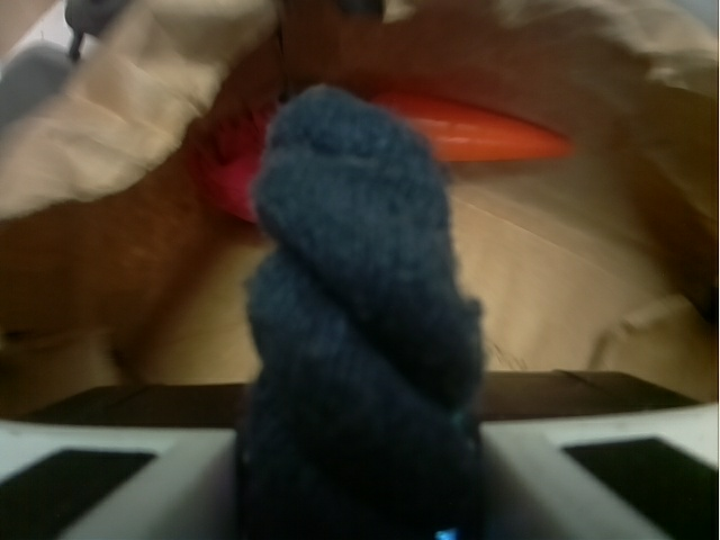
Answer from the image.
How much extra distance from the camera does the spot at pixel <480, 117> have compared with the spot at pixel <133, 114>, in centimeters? 7 cm
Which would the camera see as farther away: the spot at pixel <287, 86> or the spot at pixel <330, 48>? The spot at pixel <287, 86>
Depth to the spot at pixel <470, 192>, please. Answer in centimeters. 18 cm
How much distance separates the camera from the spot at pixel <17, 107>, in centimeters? 28 cm
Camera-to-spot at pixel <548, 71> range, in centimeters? 12 cm
